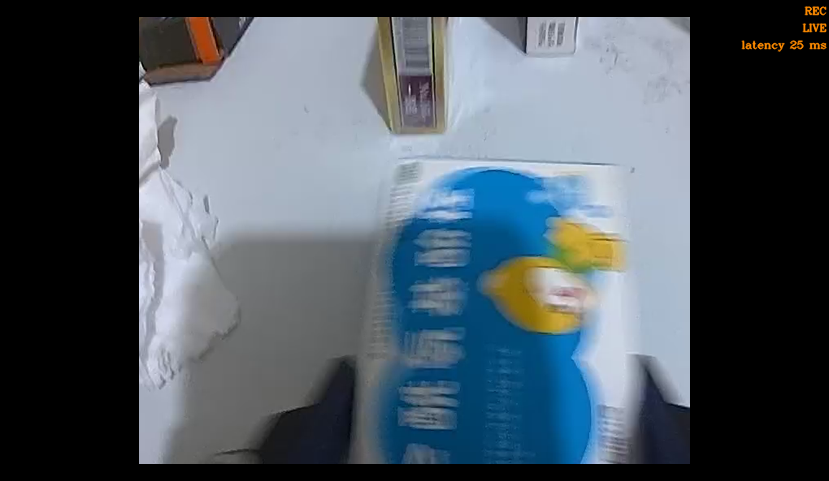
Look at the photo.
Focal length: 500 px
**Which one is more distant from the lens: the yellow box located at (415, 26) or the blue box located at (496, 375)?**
the yellow box

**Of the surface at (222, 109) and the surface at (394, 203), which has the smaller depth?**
the surface at (394, 203)

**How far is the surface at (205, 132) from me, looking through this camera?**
0.185 metres

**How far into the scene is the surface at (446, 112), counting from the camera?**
0.159 metres

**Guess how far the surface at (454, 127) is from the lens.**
0.167 metres

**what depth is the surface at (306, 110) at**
0.182 metres

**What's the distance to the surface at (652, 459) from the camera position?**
0.084 metres

